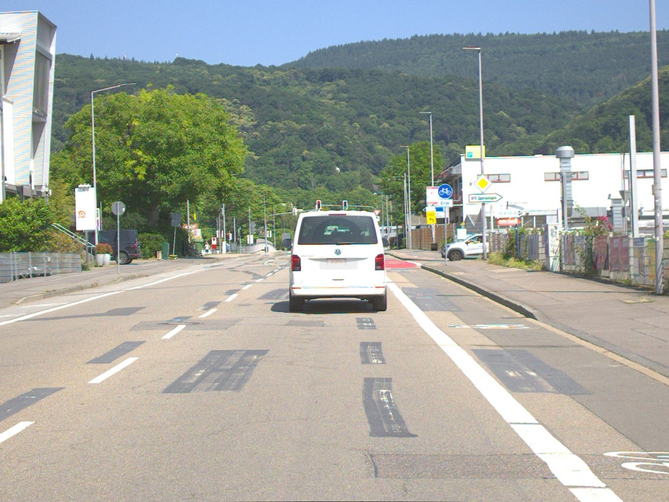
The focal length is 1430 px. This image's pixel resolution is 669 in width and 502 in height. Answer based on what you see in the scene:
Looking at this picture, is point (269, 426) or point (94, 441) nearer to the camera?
point (94, 441)

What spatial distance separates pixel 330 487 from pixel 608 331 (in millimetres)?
13058

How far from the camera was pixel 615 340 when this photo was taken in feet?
64.6

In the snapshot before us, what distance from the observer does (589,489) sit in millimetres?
8620

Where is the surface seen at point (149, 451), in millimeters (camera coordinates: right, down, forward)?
(-1285, 1381, 9932)

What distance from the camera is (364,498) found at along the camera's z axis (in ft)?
27.1

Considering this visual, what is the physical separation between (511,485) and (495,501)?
0.75 m

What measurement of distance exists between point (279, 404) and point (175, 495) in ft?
14.3

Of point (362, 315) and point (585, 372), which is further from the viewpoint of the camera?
point (362, 315)

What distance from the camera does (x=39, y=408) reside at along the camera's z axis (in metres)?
12.6

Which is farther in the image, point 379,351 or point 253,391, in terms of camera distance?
point 379,351

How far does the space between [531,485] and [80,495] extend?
2.72 meters

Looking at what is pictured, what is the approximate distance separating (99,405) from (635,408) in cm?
476

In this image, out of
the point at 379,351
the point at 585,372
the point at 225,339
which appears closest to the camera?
the point at 585,372

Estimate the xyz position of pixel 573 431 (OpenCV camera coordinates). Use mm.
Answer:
(1862, 1400, 11186)

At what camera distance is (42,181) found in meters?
72.7

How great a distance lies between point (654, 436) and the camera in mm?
11133

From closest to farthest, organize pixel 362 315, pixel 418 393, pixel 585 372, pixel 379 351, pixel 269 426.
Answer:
pixel 269 426
pixel 418 393
pixel 585 372
pixel 379 351
pixel 362 315

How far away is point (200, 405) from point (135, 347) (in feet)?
21.1

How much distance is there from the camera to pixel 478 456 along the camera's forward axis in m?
10.0

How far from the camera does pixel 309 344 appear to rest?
63.6 feet

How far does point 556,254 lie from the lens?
46.6 metres

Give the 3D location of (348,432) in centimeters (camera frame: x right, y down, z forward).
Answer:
(11, 139, 1101)
